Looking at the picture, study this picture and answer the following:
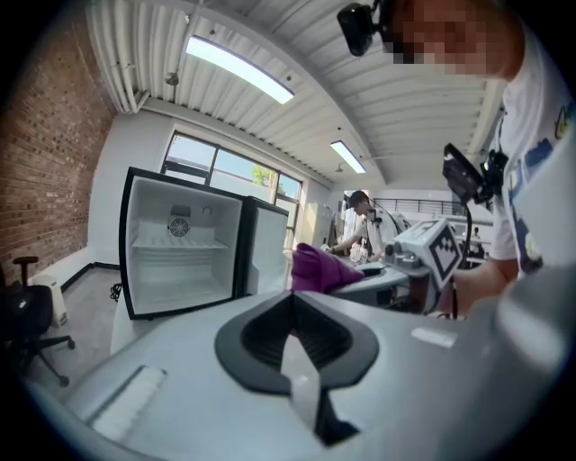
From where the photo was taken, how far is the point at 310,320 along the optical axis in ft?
0.271

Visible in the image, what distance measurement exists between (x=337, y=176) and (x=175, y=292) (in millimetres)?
4174

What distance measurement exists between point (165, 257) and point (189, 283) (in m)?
0.158

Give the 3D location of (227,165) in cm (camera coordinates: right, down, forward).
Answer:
(-125.2, -124.5, 250.2)

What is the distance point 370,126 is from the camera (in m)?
1.536

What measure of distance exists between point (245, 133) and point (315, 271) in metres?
2.865

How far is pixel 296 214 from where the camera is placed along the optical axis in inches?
152.08

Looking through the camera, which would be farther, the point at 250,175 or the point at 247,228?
the point at 250,175

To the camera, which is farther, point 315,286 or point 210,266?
point 210,266

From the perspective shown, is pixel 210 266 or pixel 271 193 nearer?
pixel 210 266

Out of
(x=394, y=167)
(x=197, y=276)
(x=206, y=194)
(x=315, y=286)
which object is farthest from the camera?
(x=394, y=167)

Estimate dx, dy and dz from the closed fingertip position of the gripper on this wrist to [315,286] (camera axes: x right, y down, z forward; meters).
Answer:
(0.024, 0.020, 0.045)

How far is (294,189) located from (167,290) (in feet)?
11.970

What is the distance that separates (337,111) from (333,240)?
10.952 ft

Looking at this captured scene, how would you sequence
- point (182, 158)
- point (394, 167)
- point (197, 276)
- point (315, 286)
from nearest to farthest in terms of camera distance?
point (315, 286) → point (197, 276) → point (182, 158) → point (394, 167)

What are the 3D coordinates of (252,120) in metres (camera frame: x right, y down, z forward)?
(-0.595, -1.738, 1.861)

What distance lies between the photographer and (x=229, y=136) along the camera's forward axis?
82.31 inches

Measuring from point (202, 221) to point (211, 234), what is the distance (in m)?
0.075

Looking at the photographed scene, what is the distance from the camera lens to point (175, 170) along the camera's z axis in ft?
6.090

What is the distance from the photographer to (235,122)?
191.8 centimetres

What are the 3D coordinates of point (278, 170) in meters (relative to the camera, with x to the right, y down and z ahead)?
(-0.259, -1.403, 3.276)

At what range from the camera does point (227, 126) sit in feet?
6.476

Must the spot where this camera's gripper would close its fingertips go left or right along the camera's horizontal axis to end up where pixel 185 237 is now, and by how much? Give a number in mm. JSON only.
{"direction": "left", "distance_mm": 439}

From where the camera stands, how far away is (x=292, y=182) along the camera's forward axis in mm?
3649

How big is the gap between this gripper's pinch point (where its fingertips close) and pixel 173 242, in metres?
0.498

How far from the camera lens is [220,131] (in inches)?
76.12

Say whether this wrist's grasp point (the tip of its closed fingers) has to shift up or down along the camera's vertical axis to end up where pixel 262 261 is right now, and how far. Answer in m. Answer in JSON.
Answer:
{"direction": "down", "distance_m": 0.112}
